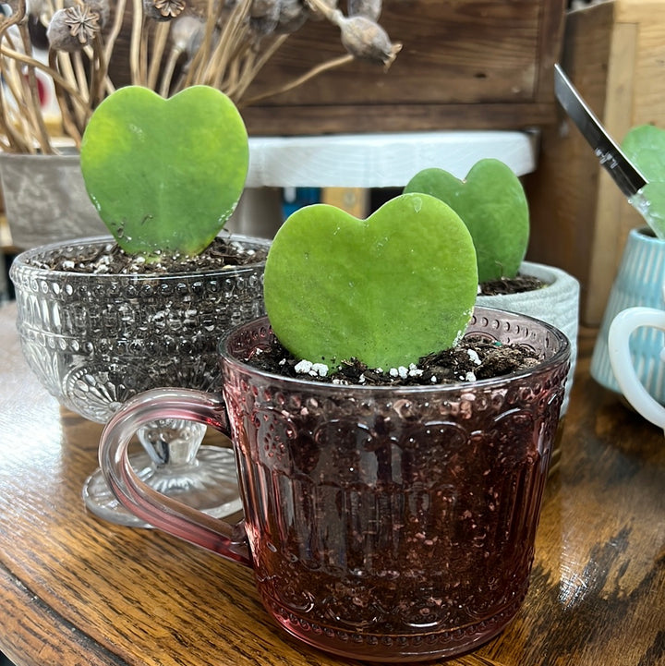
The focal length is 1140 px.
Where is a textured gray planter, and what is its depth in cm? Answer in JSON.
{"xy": [546, 306], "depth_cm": 42.5}
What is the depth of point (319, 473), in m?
0.320
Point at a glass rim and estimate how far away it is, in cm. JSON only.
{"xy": [403, 389], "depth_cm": 30.8}
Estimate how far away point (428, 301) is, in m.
0.339
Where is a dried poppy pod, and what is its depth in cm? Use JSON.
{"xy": [367, 40], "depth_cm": 47.7}
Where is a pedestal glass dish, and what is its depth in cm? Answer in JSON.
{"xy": [138, 357], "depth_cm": 41.1}
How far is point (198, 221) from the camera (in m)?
0.428
